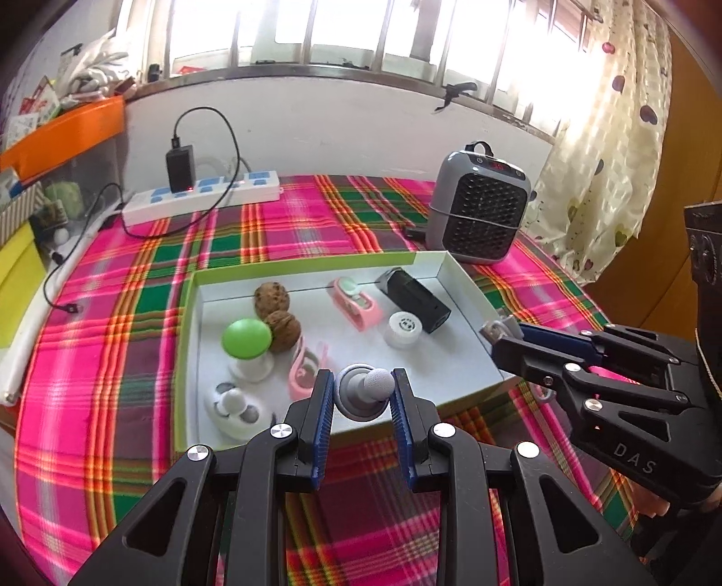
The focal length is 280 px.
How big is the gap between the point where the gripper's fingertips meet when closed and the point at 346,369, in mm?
14

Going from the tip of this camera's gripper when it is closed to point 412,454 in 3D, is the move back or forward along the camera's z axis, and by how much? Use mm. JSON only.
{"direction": "back", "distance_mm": 59}

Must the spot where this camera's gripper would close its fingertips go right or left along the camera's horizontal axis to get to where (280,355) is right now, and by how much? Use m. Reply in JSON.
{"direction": "left", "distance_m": 0.059}

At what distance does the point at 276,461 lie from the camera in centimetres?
6.7

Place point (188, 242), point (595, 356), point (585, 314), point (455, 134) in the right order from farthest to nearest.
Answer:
point (455, 134), point (585, 314), point (188, 242), point (595, 356)

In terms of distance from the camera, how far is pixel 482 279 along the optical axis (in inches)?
11.93

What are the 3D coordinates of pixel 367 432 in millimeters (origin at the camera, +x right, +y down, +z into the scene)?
(4, 69, 142)

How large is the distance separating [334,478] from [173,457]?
104 millimetres

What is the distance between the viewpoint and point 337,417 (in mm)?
171

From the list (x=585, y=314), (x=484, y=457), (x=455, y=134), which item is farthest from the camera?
(x=455, y=134)

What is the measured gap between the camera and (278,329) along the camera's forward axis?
18.6 centimetres

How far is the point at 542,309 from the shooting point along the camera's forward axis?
29.0cm

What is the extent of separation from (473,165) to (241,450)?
0.975 feet

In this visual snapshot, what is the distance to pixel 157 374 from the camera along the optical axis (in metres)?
0.164

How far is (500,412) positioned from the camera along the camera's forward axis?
18.7 centimetres

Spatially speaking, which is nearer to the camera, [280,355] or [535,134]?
[280,355]

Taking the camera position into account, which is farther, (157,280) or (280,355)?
(157,280)

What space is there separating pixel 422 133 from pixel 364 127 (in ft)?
0.417

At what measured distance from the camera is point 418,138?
19.85 inches

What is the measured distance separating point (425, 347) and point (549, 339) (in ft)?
0.350

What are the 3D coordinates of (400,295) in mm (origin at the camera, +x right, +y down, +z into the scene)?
(35, -10, 240)

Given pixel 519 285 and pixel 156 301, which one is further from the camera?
pixel 519 285

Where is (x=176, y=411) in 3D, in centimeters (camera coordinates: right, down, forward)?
(-9.8, 5.6, 11.7)

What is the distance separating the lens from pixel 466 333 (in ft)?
0.783

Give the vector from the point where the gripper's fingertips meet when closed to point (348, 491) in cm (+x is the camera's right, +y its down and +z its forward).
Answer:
(-0.7, 7.3, 0.7)

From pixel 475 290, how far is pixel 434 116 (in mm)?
456

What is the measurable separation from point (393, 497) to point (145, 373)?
196 millimetres
